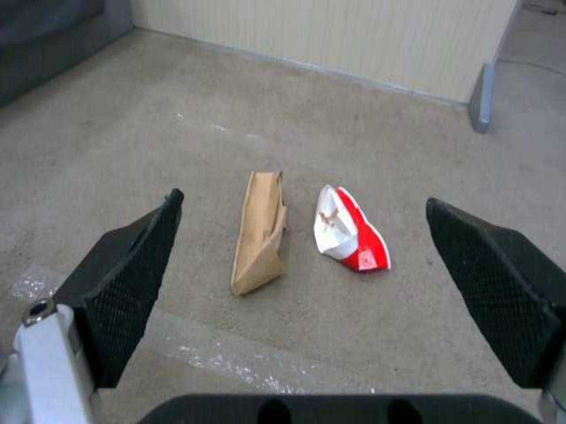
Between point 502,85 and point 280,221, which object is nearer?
point 280,221

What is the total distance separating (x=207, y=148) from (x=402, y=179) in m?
0.458

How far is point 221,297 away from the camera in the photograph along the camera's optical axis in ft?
1.446

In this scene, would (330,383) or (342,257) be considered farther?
(342,257)

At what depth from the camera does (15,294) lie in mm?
413

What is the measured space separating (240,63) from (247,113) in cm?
27.9

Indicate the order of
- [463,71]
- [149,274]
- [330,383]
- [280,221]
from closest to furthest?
[149,274]
[330,383]
[280,221]
[463,71]

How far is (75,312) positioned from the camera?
0.066m

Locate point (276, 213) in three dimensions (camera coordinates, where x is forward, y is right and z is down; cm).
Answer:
(48.7, -1.3, -0.1)

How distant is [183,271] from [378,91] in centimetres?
78.6

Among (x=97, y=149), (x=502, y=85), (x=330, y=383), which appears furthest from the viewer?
(x=502, y=85)

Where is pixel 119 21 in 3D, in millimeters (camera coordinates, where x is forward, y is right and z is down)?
(997, -575, -507)

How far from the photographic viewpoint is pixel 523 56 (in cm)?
139.4

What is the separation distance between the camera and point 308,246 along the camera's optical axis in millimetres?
518

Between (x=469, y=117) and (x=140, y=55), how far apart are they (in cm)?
107.9

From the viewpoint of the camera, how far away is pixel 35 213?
50.8 cm

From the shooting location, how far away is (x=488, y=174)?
2.367 ft

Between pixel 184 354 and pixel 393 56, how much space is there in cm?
91.0

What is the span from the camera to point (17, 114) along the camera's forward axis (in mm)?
682

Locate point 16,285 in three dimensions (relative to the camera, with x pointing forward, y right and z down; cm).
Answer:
(42.1, -39.3, 7.8)

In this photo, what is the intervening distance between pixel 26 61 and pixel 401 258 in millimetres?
941

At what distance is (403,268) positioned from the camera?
507 mm
